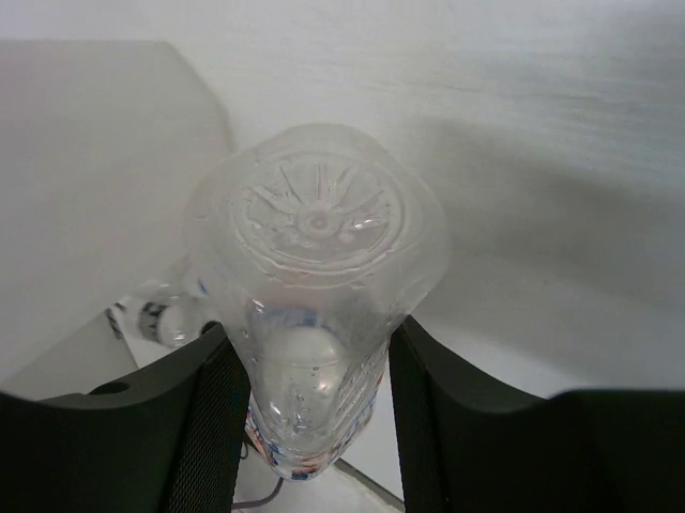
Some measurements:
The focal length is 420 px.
point (x=371, y=455) depth: 0.39 metres
sensor-to-point (x=547, y=326) distance: 0.21 metres
point (x=551, y=67) camera range: 0.15 metres
greater camera distance (point (x=516, y=348), point (x=608, y=262)): Point (x=516, y=348)
sensor-to-point (x=79, y=49) distance: 0.22 metres
